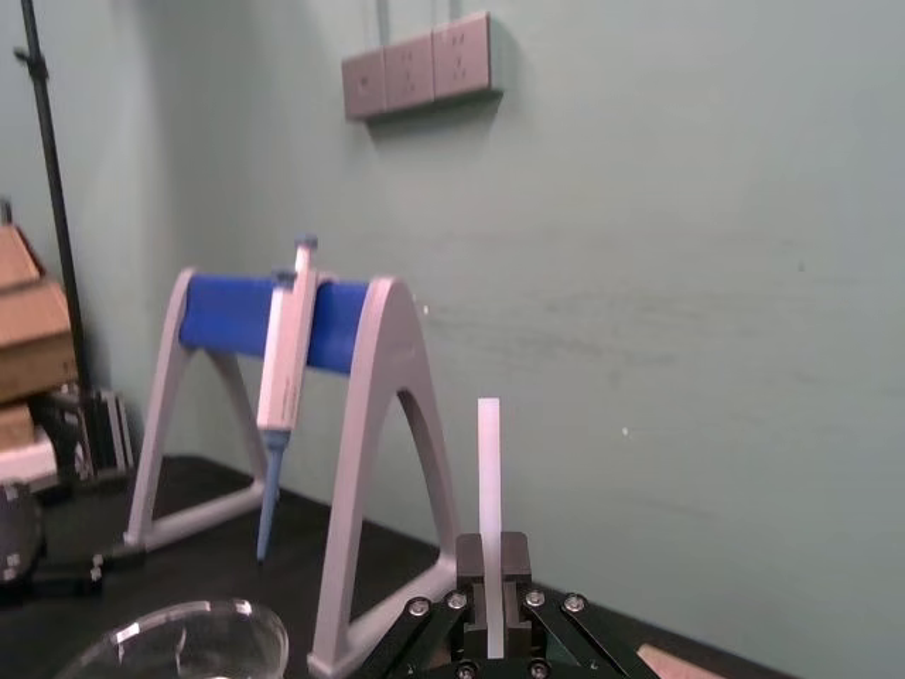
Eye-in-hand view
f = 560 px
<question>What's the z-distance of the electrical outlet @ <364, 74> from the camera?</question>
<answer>As far as I can tell, the electrical outlet @ <364, 74> is 800 mm from the camera.</answer>
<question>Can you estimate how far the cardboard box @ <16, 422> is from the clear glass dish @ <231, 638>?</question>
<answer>Measured in 3D, the distance from the clear glass dish @ <231, 638> to the cardboard box @ <16, 422> is 1591 mm.</answer>
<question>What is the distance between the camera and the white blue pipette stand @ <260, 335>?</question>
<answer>As far as I can tell, the white blue pipette stand @ <260, 335> is 474 mm from the camera.</answer>
